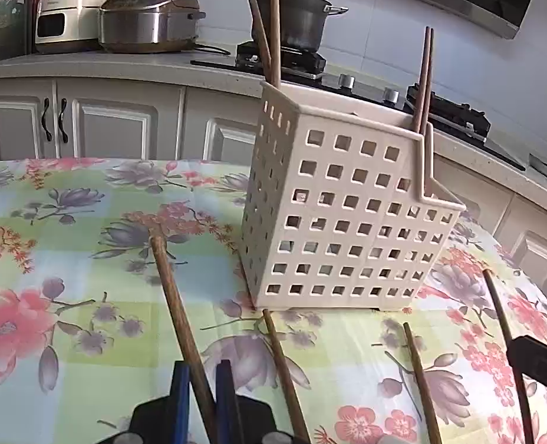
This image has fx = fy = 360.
depth check: point x=453, y=280 vs point x=30, y=284, which is farther
Format: JSON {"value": "point x=453, y=280"}
Need depth of point x=145, y=302 from the camera. (in cm) Format: JSON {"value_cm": 24.1}
which of point x=253, y=112 and point x=180, y=290 does the camera see from farther away
Format: JSON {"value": "point x=253, y=112"}
Is point x=17, y=278 nearer the camera than point x=371, y=63, or is it the reverse? Format: JSON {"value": "point x=17, y=278"}
If you measured straight from point x=145, y=302 to point x=253, y=112 with a ruler, what would you get (cm)? Format: JSON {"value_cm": 58.1}
distance from point x=17, y=278 to point x=453, y=280 (cm)? Format: JSON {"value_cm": 42.9}
